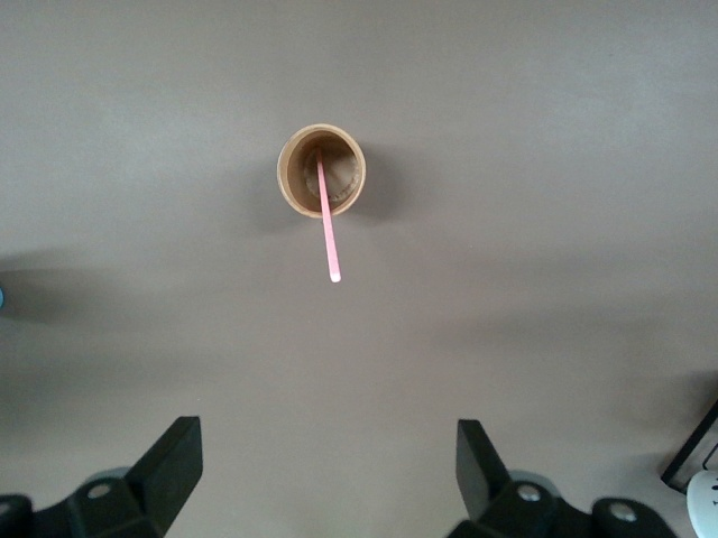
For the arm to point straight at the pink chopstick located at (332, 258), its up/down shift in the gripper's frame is 4.8 centimetres up.
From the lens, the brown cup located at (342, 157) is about 49.9 centimetres away.
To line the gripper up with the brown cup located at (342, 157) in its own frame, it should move 0.8 centimetres left and 15.0 centimetres up.
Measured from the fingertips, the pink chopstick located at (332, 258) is 19.5 centimetres away.
